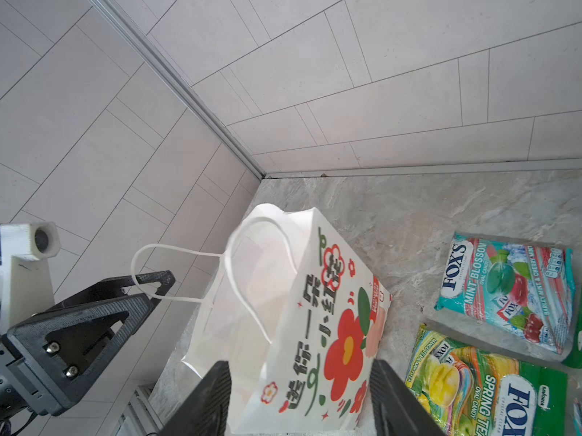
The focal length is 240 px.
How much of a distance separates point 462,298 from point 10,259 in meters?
0.511

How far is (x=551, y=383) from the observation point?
0.267m

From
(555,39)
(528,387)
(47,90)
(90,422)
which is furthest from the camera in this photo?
(90,422)

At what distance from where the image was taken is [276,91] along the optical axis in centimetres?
58.8

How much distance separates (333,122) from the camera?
58.6 cm

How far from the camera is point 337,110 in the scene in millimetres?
552

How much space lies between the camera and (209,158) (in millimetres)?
805

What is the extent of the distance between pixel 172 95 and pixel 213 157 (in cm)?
18.6

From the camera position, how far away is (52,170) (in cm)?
56.2

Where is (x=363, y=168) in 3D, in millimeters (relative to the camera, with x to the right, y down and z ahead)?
(197, -120, 663)

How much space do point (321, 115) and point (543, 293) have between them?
494 millimetres

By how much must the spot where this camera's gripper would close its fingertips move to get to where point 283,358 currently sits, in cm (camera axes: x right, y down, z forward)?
(-0.8, 6.3, 12.4)

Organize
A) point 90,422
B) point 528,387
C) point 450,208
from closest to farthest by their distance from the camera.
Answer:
point 528,387, point 450,208, point 90,422

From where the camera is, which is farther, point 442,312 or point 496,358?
point 442,312

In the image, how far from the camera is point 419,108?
0.460 metres

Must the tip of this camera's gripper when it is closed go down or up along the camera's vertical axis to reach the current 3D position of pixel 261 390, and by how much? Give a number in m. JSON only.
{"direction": "down", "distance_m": 0.079}

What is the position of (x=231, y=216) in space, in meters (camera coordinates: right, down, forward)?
(-0.210, 0.000, 0.876)

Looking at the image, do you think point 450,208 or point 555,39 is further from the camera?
point 450,208

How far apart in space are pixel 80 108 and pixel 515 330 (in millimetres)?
903

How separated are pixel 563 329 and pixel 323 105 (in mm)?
526

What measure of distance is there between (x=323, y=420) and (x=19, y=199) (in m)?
0.701

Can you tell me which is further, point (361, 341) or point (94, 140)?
point (94, 140)

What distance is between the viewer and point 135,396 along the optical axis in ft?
2.239

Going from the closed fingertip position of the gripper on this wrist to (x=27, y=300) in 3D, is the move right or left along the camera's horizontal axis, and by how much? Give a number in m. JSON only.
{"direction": "left", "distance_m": 0.227}

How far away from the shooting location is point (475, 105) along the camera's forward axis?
16.13 inches

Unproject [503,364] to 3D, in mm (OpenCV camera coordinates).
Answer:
(275, 176, 295)

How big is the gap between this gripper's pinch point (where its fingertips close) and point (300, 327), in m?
0.148
